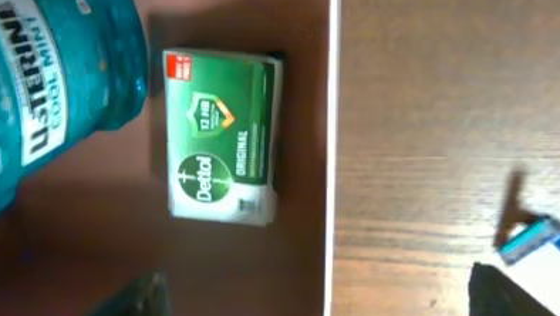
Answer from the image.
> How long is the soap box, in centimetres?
8.6 cm
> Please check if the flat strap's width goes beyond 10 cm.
not visible
